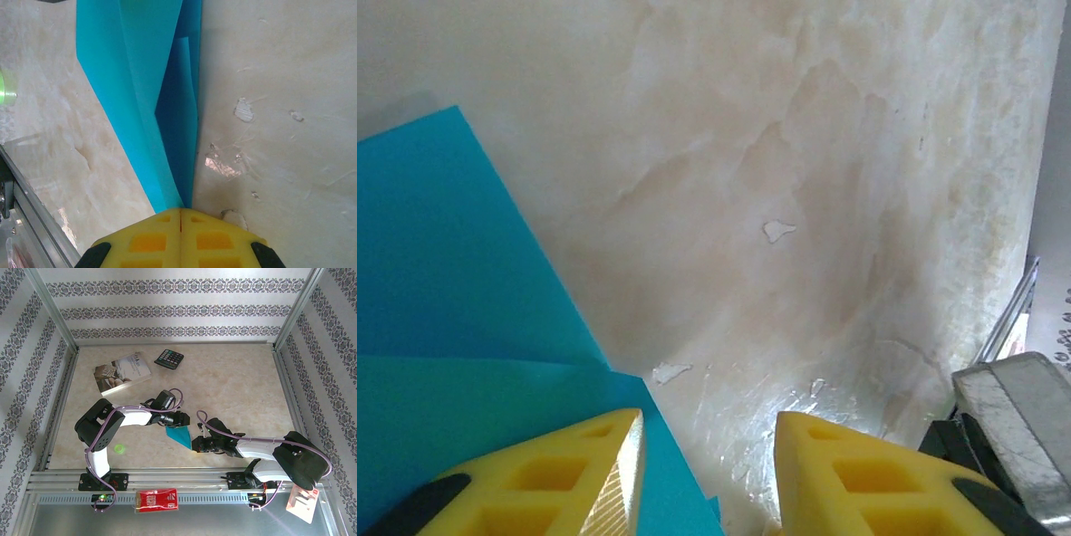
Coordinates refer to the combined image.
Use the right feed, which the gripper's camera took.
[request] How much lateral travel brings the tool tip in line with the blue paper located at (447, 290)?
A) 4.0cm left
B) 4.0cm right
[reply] A
